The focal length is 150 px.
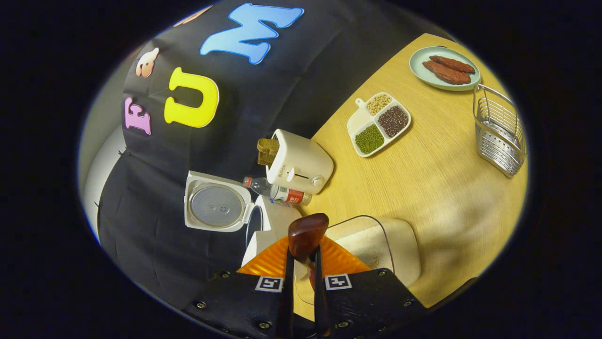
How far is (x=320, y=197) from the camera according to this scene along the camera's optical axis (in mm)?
444

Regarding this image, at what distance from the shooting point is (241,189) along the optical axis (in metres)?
0.456

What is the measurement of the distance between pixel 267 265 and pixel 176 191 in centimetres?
101.7

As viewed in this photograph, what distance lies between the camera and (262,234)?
258 mm

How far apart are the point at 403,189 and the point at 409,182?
1.9cm

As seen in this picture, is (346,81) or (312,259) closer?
(312,259)

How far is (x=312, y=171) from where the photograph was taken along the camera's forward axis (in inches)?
14.85

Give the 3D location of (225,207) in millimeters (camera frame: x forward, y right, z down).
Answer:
(461, -263, 138)

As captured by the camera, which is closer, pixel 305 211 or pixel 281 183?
pixel 281 183

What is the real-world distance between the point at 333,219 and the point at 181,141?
79.7 cm

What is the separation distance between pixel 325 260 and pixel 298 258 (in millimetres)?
22

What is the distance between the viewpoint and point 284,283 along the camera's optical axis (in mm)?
64

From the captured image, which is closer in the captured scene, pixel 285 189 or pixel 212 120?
pixel 285 189

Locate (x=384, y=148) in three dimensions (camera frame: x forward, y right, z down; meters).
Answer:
(0.290, 0.180, -0.059)

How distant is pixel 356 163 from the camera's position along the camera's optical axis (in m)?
0.355

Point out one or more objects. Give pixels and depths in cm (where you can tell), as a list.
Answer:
- wire metal holder [498,129]
- white toaster [301,162]: 35.5 cm
- dark wooden spoon [308,234]: 9.1 cm
- cooker [265,221]

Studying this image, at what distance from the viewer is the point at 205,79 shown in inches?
15.52

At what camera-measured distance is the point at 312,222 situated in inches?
3.66
